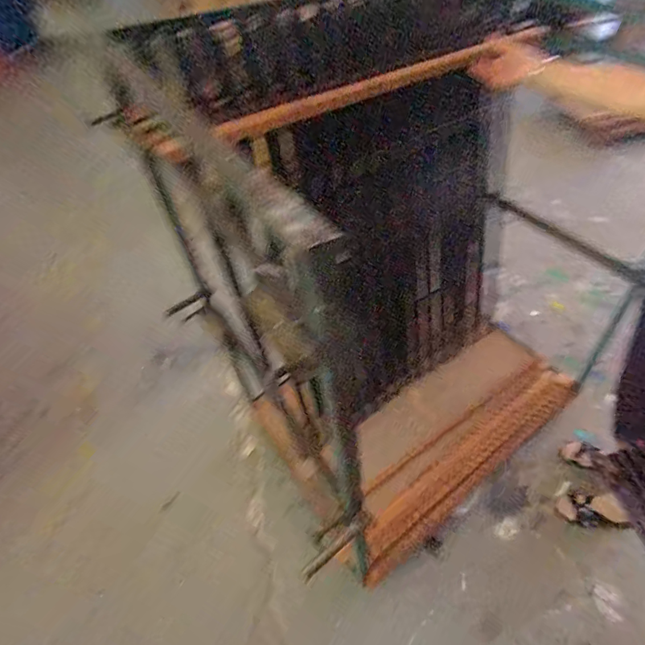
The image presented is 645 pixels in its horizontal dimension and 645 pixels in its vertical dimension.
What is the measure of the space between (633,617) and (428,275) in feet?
3.56

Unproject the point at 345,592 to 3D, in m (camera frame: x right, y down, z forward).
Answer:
(0.079, 0.754, 1.248)

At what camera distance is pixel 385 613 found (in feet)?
3.94

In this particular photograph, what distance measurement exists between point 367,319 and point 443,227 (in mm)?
396

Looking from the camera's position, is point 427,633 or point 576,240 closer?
point 427,633

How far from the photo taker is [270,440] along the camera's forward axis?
1.53 metres

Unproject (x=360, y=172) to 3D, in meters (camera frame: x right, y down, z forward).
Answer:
(0.105, -0.391, 1.088)

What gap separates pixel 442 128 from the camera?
1.09m

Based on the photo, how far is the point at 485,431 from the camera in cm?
127.6

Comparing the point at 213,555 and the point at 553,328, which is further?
the point at 553,328

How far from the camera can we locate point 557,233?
175.2 centimetres

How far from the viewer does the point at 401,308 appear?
4.737 ft

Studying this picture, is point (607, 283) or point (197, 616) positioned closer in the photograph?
point (197, 616)

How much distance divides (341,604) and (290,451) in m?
0.46

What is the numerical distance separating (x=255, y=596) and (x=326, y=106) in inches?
51.76

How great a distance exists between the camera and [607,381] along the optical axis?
46.51 inches

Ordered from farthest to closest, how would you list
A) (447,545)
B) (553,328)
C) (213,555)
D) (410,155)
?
(553,328), (213,555), (447,545), (410,155)

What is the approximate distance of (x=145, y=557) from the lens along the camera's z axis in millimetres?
1450

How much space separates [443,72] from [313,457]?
1.17 metres

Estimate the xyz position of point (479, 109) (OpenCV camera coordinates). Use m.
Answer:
(0.421, -0.570, 1.068)

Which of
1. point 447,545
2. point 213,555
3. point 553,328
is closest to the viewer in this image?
point 447,545

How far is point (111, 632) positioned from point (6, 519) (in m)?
0.56

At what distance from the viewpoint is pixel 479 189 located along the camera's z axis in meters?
1.23
